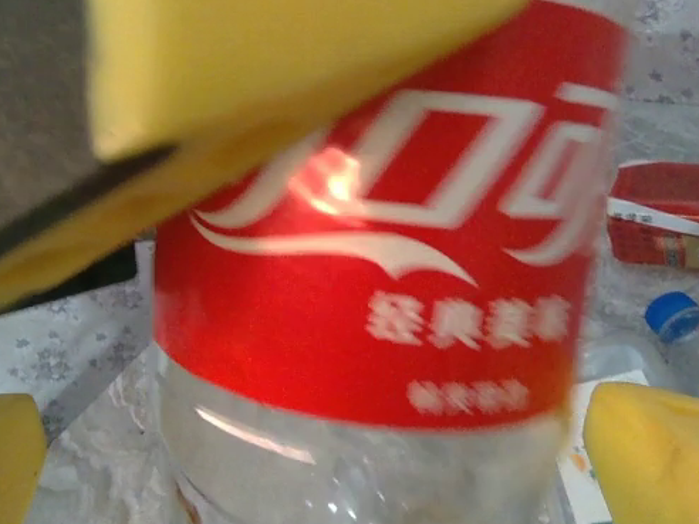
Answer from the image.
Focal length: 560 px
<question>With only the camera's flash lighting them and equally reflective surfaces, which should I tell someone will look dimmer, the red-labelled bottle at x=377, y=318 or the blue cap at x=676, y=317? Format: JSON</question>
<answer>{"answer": "the blue cap"}</answer>
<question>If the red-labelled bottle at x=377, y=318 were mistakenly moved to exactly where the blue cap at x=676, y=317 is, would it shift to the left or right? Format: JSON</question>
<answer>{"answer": "right"}</answer>
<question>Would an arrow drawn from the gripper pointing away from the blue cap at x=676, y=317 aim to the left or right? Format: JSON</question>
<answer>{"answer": "left"}</answer>
